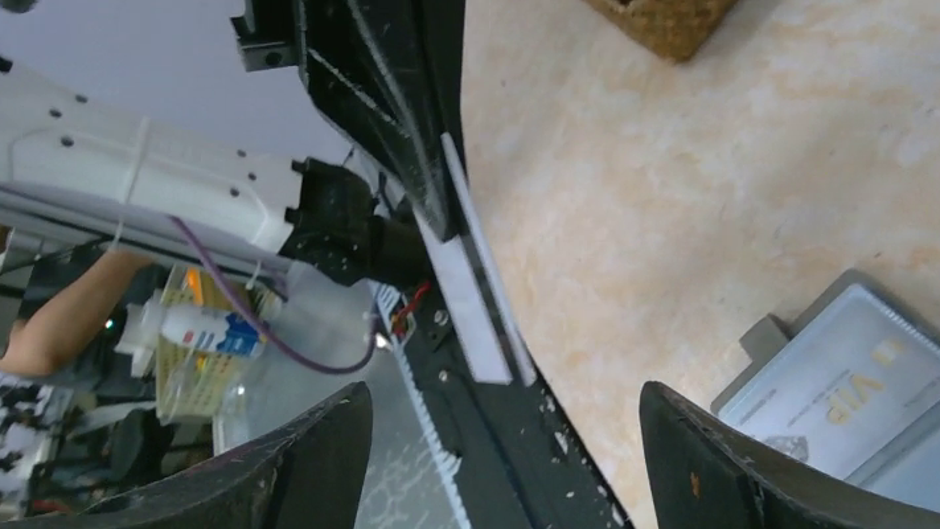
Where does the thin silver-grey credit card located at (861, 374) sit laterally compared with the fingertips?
right by 15.7 cm

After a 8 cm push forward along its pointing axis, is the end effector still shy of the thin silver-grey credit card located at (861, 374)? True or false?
false

